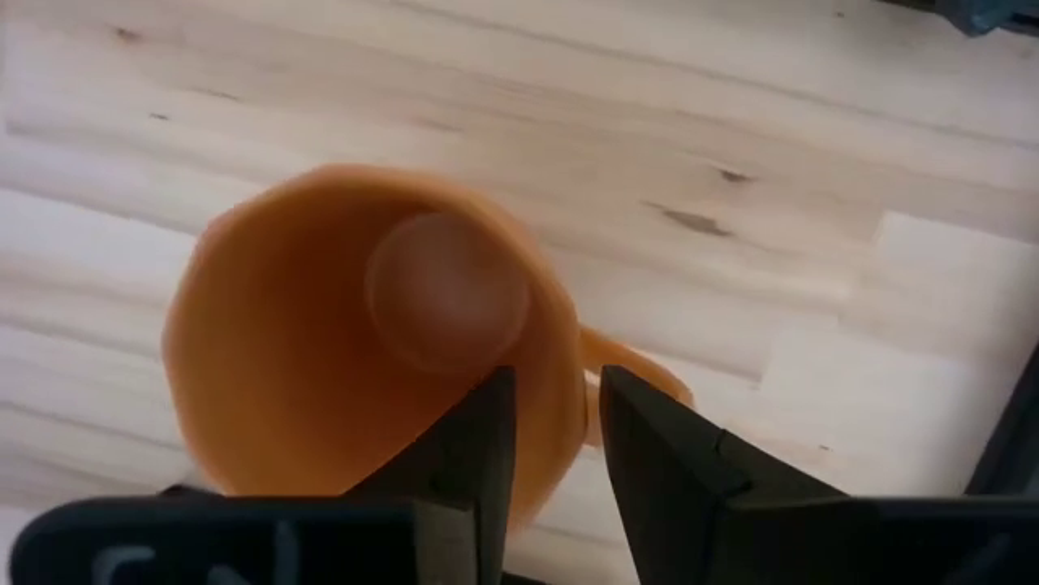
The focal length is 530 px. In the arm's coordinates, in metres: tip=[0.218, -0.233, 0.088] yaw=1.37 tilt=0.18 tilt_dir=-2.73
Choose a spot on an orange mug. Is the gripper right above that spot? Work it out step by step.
Orange mug: at (369, 285)
Going straight down, the gripper lands at: (571, 294)
Offset right in the picture ≈ -0.072 m
Offset up in the picture ≈ 0.005 m
Picture right, in the arm's axes = (cos(yaw), sin(yaw)) = (cos(1.37), sin(1.37)) = (0.199, 0.980)
Picture up, in the arm's axes = (-sin(yaw), cos(yaw)) = (-0.980, 0.199)
Move = offset right * picture right + offset up * picture up = -0.072 * (0.199, 0.980) + 0.005 * (-0.980, 0.199) = (-0.019, -0.070) m
New position = tip + move = (0.218, -0.233) + (-0.019, -0.070) = (0.199, -0.303) m
Distance to move = sqrt((-0.019)^2 + (-0.070)^2) = 0.073 m
Lined up (within 0.02 m)? 0.073 >= 0.02, so no
